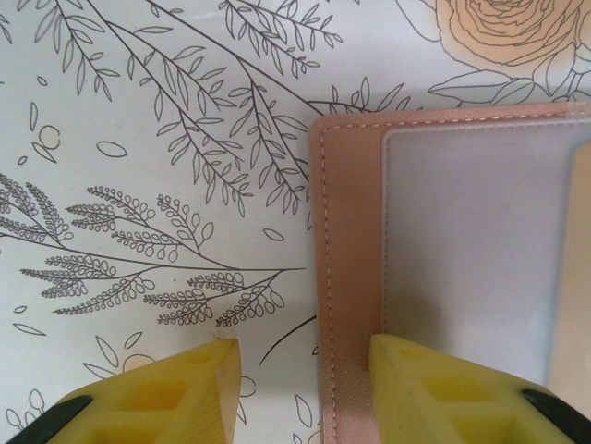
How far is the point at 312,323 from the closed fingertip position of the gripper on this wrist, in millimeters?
8

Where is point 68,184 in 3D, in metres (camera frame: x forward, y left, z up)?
(0.094, 0.061, 0.010)

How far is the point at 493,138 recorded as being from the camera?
8.7 centimetres

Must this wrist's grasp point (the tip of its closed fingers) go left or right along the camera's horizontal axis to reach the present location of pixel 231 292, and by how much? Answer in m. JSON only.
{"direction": "left", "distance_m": 0.020}

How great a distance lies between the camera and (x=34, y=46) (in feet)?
0.294

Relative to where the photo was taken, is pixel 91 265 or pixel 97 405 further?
pixel 91 265

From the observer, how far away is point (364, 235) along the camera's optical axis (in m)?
0.091

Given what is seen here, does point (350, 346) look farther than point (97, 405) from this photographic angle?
Yes

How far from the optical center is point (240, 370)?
9.3cm

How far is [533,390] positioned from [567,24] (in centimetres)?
8.3

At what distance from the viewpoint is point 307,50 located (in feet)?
0.288

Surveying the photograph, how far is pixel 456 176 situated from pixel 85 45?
9.8 centimetres

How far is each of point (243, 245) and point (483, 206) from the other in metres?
0.062

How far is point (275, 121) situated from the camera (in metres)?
0.090

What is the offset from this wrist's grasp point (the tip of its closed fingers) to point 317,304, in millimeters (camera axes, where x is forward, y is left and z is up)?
(2, -3, 12)

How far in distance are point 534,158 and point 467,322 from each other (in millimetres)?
45

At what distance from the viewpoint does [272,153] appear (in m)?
0.091

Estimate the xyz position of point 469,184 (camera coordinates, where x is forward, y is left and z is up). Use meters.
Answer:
(0.089, -0.042, 0.009)

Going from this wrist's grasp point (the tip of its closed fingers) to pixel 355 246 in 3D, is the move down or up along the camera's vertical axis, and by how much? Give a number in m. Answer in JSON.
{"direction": "up", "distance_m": 0.028}

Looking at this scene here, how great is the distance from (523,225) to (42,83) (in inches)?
5.01

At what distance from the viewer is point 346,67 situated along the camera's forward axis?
88mm

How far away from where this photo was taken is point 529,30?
0.280 ft

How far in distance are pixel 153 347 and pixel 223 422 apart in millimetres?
34

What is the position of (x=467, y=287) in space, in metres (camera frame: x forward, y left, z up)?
(0.093, -0.044, -0.017)
